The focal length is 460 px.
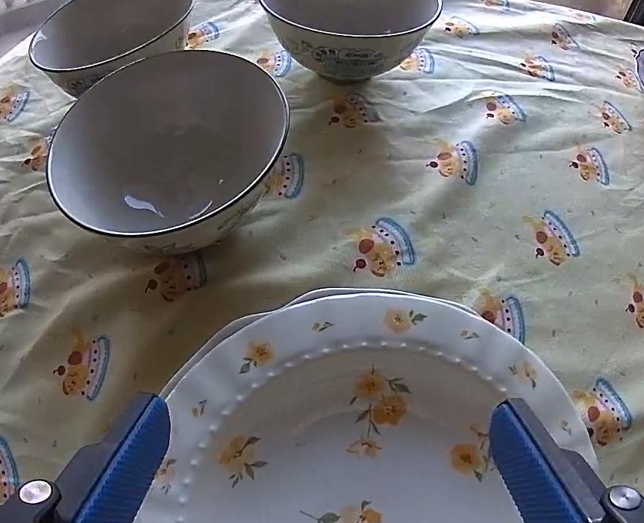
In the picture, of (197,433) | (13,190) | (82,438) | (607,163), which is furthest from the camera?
(607,163)

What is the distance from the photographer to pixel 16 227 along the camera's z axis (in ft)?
0.868

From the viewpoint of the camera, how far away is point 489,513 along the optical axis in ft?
0.574

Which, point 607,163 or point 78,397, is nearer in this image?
point 78,397

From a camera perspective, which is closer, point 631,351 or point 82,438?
point 82,438

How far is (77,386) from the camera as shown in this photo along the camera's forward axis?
220 millimetres

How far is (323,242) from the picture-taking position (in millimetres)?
263

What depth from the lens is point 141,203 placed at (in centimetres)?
23.7

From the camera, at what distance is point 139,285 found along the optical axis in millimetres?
245

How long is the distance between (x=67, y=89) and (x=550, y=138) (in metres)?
0.352

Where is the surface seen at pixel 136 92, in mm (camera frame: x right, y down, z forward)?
(-108, -98, 238)

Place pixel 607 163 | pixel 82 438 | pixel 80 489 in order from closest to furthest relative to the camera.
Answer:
1. pixel 80 489
2. pixel 82 438
3. pixel 607 163

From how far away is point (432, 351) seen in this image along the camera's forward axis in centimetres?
19.3

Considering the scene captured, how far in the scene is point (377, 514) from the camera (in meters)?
0.182

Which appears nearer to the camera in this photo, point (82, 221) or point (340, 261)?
point (82, 221)

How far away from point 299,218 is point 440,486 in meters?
0.167

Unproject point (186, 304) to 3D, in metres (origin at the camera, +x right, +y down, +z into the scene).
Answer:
(-0.074, 0.023, 0.242)

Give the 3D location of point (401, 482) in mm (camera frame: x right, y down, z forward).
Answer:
(36, 99, 188)

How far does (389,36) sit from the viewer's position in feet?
0.825

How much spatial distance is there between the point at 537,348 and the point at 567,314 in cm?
3.3

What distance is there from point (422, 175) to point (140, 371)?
0.205m

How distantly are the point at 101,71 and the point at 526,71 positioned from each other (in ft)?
1.102

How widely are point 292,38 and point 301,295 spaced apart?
0.164 metres
